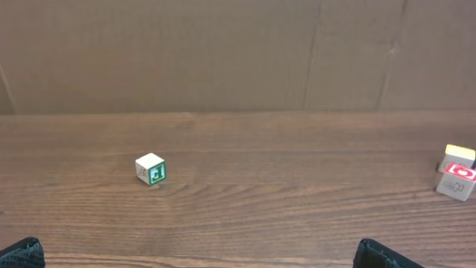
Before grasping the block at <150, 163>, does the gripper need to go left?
Yes
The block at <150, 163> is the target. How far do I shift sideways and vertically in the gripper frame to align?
Left by 5.9 centimetres and down by 11.8 centimetres
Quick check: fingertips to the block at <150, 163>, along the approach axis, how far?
~27.7 centimetres
